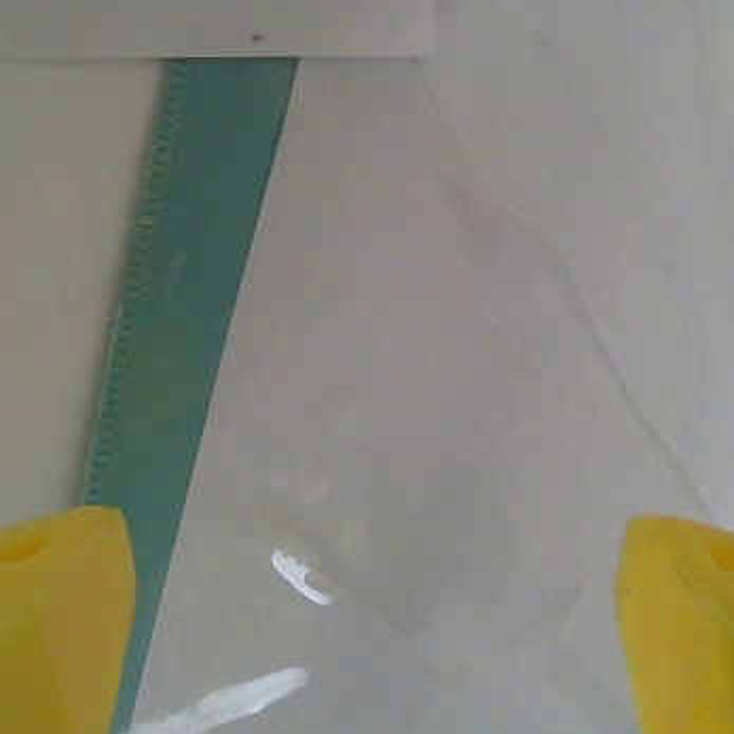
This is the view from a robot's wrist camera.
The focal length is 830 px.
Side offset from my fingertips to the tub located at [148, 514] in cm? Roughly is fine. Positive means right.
No tub in this image.
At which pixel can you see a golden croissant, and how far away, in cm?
Not in view.
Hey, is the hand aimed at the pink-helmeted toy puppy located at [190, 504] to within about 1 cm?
Pink-helmeted toy puppy not found.
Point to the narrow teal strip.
[193, 259]
